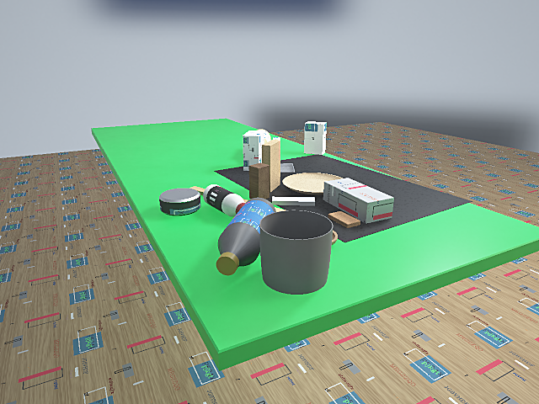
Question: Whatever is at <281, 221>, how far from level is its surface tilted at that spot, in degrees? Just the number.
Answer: 90

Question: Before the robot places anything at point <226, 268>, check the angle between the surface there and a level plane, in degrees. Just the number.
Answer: 90

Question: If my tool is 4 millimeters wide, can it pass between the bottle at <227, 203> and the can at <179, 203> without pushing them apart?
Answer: yep

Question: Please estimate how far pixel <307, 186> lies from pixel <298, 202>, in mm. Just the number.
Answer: 127

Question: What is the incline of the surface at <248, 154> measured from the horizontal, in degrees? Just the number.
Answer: 90

